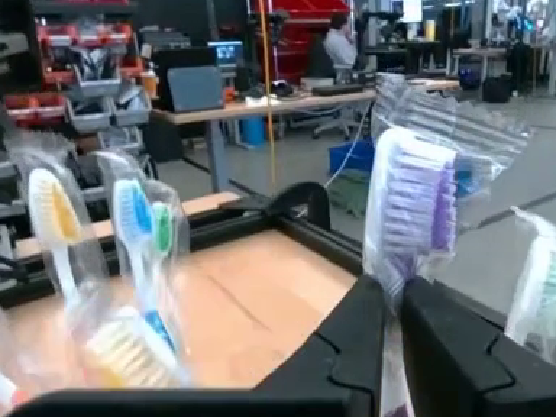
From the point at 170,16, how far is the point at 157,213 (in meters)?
4.792

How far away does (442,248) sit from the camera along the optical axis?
0.319ft

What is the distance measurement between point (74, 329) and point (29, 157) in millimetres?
73

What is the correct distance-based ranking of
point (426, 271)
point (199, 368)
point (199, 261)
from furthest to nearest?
point (199, 261) → point (199, 368) → point (426, 271)

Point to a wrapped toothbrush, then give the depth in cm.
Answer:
(413, 204), 9.8 cm

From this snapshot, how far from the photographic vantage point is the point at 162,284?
23.1 centimetres

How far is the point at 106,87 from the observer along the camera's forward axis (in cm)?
197.8

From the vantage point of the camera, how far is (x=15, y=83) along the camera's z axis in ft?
0.969

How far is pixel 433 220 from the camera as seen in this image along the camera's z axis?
0.319 ft

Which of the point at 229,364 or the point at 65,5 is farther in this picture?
the point at 65,5

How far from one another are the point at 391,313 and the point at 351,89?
258.7 cm

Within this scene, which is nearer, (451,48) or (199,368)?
(199,368)

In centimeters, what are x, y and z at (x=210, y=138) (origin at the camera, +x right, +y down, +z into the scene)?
(-33.2, -35.8, 246.1)

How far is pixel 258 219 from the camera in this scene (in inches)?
23.65

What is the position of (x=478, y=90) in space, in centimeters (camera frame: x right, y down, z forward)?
(243.3, -143.5, 539.0)

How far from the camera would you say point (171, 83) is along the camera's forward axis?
2074mm

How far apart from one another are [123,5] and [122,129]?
48.9 cm

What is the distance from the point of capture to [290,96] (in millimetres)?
2401
